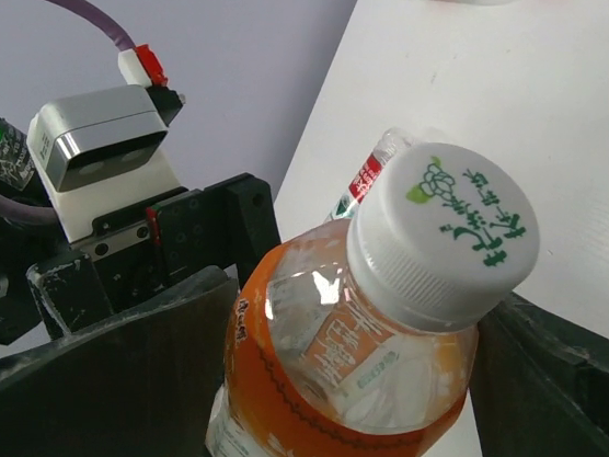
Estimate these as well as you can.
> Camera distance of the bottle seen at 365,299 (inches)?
3.6 in
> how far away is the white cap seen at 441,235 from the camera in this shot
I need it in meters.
0.080 m
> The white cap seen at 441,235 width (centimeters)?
3.5 cm
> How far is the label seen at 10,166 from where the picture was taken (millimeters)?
230 mm
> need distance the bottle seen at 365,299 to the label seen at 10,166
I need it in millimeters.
223 mm
